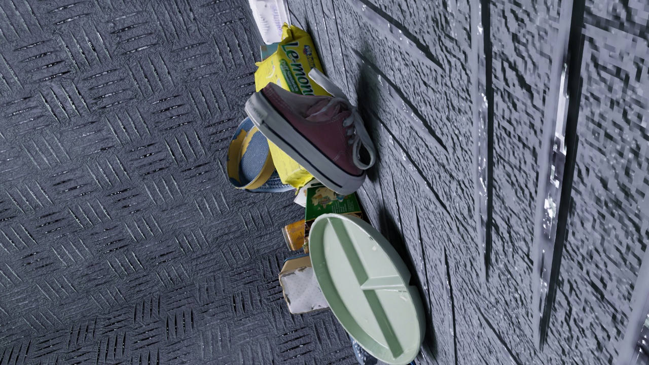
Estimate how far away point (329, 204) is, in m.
0.77
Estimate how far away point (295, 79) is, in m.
0.72
